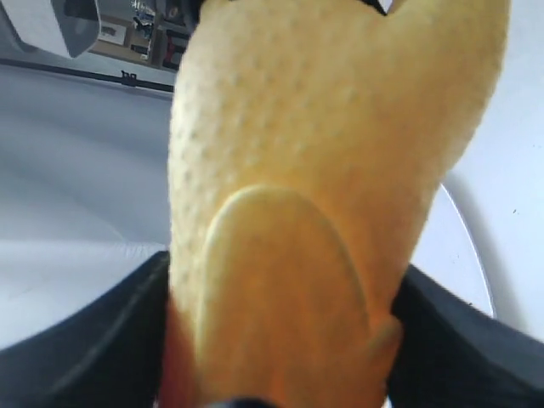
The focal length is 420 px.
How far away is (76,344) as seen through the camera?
68mm

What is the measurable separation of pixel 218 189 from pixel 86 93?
1.00 meters

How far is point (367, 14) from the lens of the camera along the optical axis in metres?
0.09

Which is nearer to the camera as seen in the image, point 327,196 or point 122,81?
point 327,196

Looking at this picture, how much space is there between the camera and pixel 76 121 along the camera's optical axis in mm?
925

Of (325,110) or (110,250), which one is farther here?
(110,250)

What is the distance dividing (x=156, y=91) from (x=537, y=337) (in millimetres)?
950

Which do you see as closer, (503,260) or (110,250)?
(503,260)

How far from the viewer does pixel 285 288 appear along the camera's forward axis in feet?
0.26

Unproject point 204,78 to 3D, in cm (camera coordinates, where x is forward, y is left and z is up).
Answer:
(8.8, 1.4, 2.2)

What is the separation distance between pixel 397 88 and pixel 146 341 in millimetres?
78

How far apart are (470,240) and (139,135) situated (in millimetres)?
786

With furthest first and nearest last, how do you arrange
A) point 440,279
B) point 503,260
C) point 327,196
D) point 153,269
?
point 440,279 > point 503,260 > point 153,269 > point 327,196

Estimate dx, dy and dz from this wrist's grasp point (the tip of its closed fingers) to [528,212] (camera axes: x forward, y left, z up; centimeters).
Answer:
(20.5, -19.6, 1.1)

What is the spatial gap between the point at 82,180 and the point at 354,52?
869 mm

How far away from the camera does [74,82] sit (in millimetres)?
973

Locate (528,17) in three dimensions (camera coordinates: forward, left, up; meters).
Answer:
(0.351, -0.215, 0.140)

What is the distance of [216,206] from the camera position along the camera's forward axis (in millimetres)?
84

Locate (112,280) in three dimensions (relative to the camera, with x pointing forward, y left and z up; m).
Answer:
(0.773, 0.289, -0.174)

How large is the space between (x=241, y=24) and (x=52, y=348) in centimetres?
6.9

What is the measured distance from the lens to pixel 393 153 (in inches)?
3.30

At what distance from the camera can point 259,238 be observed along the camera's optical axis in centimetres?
7.9

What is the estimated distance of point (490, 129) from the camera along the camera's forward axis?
37.1 cm

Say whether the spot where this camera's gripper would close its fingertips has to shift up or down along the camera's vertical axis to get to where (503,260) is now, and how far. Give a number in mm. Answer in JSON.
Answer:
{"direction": "down", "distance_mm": 28}

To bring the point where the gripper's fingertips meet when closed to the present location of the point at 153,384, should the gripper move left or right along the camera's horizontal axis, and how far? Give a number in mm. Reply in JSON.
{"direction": "left", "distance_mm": 30}

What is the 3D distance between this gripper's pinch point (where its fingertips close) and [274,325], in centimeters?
4.0

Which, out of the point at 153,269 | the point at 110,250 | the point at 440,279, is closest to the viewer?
the point at 153,269
